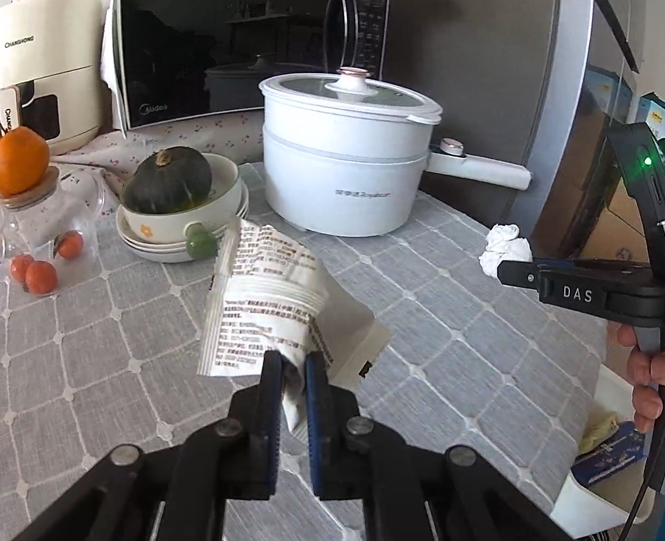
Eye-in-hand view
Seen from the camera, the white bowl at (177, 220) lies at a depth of 29.1 centimeters.
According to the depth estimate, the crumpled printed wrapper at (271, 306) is 12.4 centimeters from the camera.
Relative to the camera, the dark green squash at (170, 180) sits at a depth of 29.8 centimeters.
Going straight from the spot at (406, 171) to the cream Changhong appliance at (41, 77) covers 50.4 centimeters.
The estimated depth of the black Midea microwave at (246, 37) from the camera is 36.8 centimeters.
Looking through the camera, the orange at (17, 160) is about 18.7 centimeters away.
